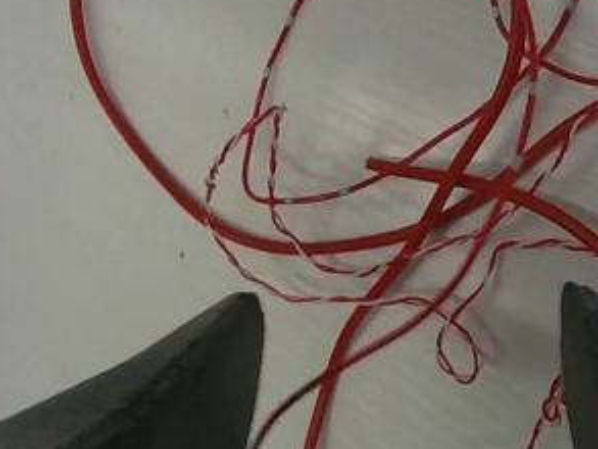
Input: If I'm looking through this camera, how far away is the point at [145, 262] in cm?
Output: The distance between the lens and the point at [145, 262] is 24.6 centimeters.
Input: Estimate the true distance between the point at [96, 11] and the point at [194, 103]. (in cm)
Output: The actual distance between the point at [96, 11] and the point at [194, 103] is close to 4.3 centimeters.
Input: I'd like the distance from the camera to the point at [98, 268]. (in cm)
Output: The point at [98, 268] appears at a camera distance of 25.8 centimeters.
